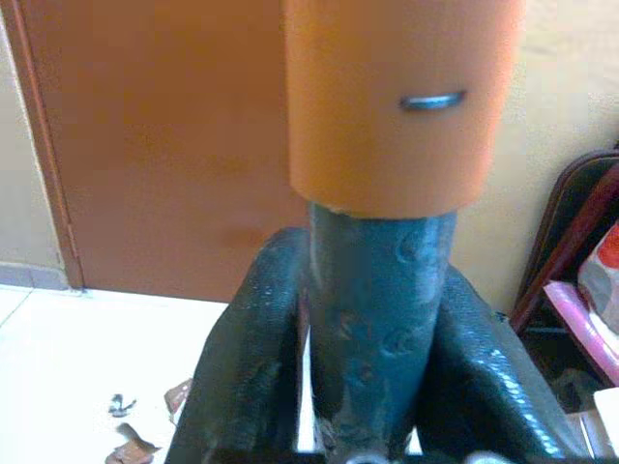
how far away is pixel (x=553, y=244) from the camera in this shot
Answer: 100.8 cm
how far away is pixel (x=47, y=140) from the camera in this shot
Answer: 91.1 cm
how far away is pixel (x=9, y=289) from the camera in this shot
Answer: 113.6 cm
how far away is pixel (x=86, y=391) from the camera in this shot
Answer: 93.9 cm
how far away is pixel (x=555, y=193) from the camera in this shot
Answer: 96.9 cm
